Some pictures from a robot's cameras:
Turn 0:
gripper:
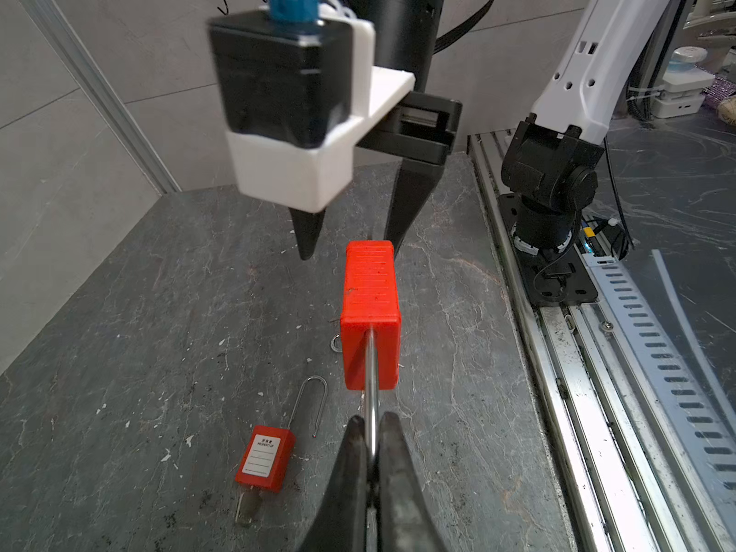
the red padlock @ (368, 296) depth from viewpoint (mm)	109
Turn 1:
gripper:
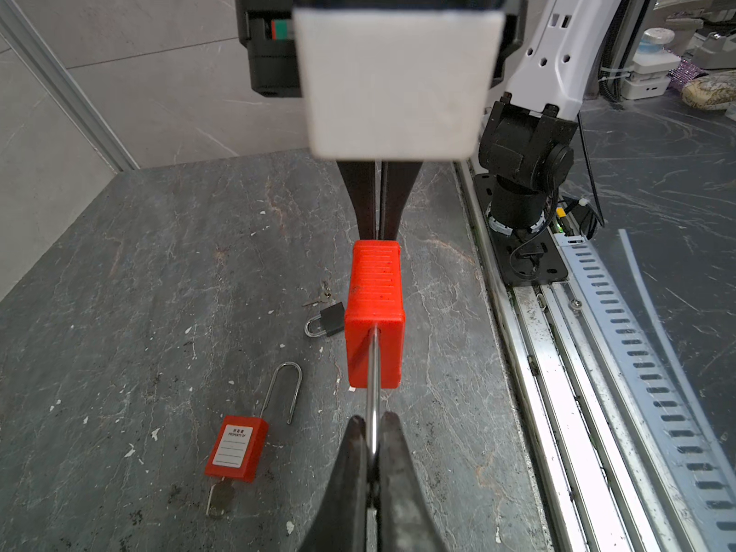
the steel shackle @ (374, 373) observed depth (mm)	94
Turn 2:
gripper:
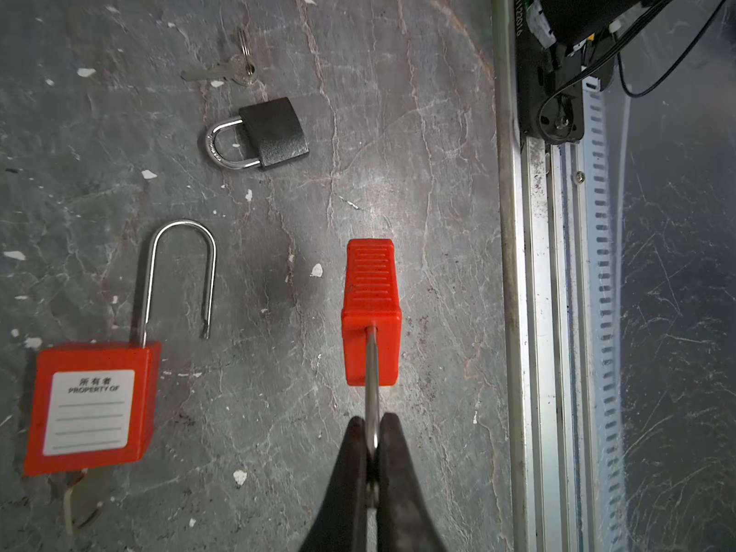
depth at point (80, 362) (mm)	133
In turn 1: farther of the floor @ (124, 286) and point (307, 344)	floor @ (124, 286)
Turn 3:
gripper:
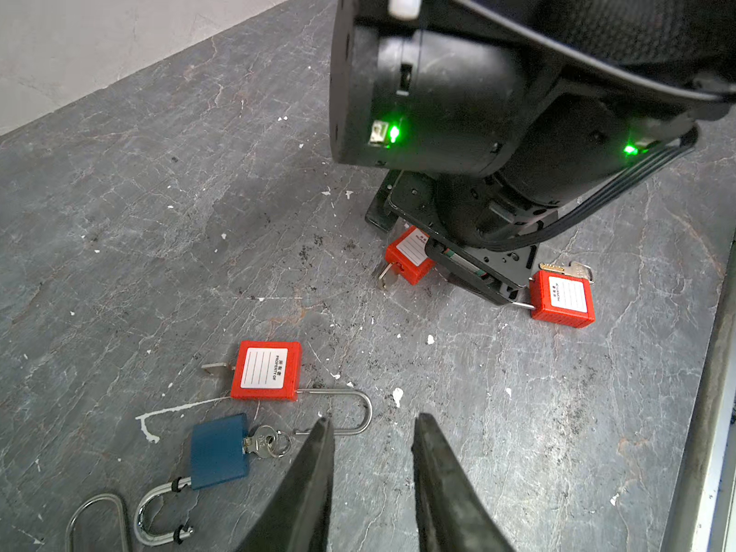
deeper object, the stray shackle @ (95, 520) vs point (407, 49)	stray shackle @ (95, 520)
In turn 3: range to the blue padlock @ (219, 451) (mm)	216
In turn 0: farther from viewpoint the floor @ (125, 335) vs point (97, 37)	point (97, 37)
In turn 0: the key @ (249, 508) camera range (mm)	288
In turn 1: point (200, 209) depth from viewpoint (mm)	551
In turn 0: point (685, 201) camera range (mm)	403
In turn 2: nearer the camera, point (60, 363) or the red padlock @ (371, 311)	red padlock @ (371, 311)
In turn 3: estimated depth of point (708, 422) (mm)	247
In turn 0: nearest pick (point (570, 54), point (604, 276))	point (570, 54)
